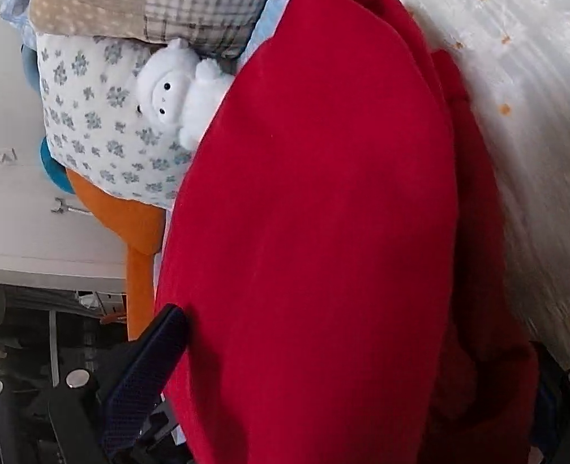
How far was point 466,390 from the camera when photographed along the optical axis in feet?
0.267

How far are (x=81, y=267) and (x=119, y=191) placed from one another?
0.993 meters

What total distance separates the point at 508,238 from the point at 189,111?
0.424 meters

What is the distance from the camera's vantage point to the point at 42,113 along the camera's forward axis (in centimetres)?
105.5

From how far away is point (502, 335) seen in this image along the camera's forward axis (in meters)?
0.083

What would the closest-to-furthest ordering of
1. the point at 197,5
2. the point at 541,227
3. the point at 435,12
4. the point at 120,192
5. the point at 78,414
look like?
the point at 78,414 < the point at 541,227 < the point at 435,12 < the point at 197,5 < the point at 120,192

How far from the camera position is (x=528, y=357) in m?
0.074

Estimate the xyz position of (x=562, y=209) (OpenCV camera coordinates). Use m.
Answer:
(0.079, -0.005, 0.078)

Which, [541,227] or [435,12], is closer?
[541,227]

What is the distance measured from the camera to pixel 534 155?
84 mm

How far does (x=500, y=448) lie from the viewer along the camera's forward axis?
0.221 feet

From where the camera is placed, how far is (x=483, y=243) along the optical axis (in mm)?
91

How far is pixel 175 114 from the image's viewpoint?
44.5cm

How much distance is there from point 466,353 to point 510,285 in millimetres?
31

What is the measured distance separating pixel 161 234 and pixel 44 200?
0.855 meters

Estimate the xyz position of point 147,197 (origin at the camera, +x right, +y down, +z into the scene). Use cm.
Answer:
(-29.0, -6.7, 69.8)

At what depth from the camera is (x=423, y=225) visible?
0.074 meters

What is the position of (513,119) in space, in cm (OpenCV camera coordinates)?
(7.0, -3.4, 8.8)

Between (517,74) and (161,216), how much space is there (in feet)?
3.466

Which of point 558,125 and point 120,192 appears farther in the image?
point 120,192

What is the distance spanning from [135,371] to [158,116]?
1.460ft

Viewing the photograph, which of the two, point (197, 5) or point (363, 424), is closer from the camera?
point (363, 424)

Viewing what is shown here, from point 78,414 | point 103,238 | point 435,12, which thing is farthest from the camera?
point 103,238
